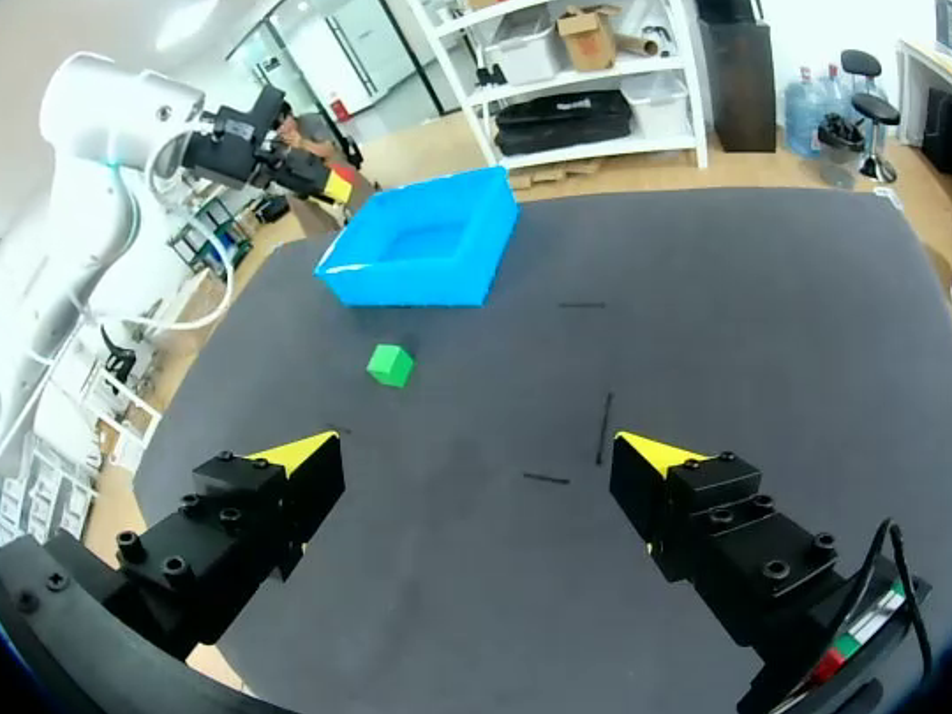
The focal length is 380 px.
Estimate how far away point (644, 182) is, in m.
1.571
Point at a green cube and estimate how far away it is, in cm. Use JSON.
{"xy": [392, 362], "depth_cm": 35.1}
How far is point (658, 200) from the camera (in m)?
0.398
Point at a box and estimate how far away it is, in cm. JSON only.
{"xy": [427, 240], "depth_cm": 51.6}
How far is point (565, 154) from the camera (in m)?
1.729
